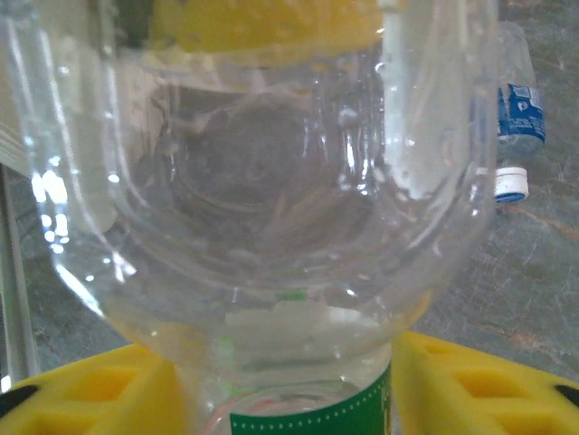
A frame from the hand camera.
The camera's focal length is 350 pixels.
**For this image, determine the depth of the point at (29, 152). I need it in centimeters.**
approximately 34.9 centimeters

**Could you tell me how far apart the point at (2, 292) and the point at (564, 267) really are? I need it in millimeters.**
approximately 537 millimeters

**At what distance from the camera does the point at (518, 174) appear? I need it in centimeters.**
approximately 28.5 centimeters

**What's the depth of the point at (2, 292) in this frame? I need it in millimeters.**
approximately 376 millimeters

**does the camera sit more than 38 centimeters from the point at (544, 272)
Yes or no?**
no

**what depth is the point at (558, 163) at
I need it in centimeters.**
approximately 31.6 centimeters

